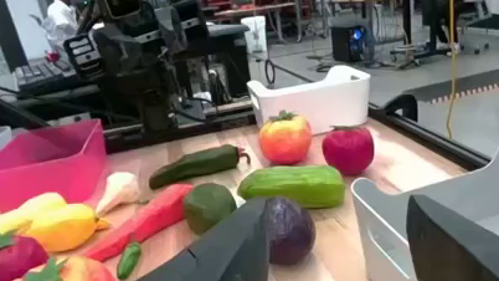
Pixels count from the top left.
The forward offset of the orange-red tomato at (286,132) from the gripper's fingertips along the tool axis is 0.423 m.
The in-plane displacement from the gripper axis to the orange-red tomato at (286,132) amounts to 0.034 m left and 0.119 m down.
